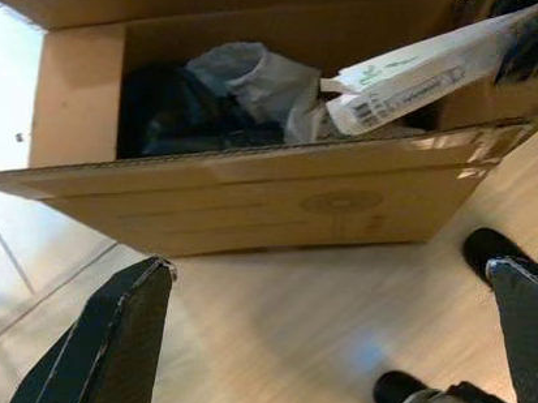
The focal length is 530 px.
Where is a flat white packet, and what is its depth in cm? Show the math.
Position in the image: (424, 81)
Endpoints: (432, 38), (452, 92)
Span in the image = sqrt((452 - 432)^2 + (92 - 38)^2) = 58 px
True span ≈ 3.2 cm
Distance = focal length * true span / span in the image = 530 * 3.2 / 58 = 29.2 cm
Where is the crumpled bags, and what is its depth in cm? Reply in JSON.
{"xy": [248, 86], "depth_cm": 56.7}
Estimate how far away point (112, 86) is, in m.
0.501
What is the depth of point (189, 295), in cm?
75.8
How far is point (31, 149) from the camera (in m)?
0.493
